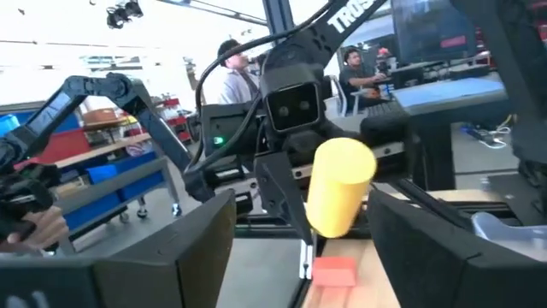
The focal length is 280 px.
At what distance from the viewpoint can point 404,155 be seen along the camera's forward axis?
0.798 feet

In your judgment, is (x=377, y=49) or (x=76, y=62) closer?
(x=377, y=49)

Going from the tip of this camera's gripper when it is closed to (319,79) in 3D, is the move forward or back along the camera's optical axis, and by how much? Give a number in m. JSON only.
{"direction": "forward", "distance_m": 0.121}

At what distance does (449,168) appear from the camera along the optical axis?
0.80 m

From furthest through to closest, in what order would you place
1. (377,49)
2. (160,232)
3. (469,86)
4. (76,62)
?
(76,62)
(377,49)
(469,86)
(160,232)

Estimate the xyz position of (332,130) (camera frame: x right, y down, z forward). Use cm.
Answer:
(5.0, -2.2, 25.0)

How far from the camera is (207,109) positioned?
0.31 meters

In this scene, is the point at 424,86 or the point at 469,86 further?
the point at 424,86

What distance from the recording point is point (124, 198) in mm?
2581

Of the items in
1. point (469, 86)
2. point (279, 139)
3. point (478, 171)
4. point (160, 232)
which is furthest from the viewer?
point (478, 171)

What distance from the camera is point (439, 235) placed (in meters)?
0.07

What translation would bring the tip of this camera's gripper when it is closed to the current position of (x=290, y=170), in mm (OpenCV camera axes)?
(0, -7, 108)

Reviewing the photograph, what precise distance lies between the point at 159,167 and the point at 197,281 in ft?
9.78

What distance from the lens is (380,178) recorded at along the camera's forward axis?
25.2 centimetres

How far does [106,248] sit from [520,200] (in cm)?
302.3

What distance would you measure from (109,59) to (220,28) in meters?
1.73

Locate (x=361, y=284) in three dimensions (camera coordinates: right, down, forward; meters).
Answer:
(0.124, 0.187, 0.399)

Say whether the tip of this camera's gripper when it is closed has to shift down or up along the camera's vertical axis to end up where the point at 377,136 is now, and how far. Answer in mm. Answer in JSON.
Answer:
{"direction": "up", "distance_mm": 35}

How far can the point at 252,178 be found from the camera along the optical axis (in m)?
0.25

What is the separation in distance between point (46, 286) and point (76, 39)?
4.74 m

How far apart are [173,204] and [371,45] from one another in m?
2.98

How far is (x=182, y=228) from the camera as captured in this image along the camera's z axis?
72 millimetres

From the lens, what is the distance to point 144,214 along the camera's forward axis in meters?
3.21

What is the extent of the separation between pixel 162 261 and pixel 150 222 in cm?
324.6

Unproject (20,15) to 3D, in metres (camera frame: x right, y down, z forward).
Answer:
(-3.020, -1.646, 3.246)

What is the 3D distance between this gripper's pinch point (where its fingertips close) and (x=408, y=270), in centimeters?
4.4

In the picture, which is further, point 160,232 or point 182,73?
point 182,73
